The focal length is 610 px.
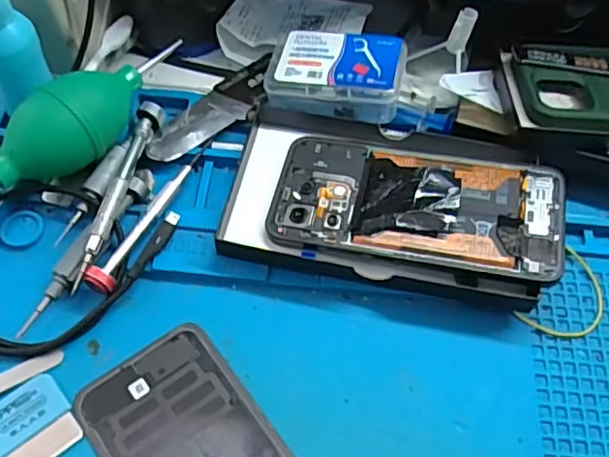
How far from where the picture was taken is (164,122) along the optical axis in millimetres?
395

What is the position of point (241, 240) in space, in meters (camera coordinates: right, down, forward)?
(-0.036, 0.007, 0.343)

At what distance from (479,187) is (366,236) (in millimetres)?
73

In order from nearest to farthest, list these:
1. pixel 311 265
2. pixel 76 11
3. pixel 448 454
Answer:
pixel 448 454 → pixel 311 265 → pixel 76 11

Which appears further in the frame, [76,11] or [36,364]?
[76,11]

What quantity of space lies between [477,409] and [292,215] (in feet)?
0.472

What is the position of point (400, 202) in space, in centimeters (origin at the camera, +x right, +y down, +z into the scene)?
(5.4, -1.4, 34.2)

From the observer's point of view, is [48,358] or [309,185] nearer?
[48,358]

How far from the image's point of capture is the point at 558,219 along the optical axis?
33.4 cm

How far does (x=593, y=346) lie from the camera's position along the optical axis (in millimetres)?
335

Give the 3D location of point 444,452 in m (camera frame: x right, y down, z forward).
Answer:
(0.069, 0.111, 0.301)

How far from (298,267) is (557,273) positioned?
137 millimetres

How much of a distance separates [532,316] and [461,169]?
92mm

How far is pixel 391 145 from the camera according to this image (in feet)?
1.228

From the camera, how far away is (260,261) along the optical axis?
0.343 m

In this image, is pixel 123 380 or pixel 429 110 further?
pixel 429 110

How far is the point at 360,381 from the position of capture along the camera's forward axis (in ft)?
1.048

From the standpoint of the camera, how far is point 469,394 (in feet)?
1.040

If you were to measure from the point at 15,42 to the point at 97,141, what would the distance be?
0.071m

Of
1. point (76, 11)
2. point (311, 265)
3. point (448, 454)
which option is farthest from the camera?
point (76, 11)

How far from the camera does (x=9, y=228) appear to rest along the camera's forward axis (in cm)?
35.2

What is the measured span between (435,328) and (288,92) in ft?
0.555

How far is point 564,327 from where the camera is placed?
1.116 feet
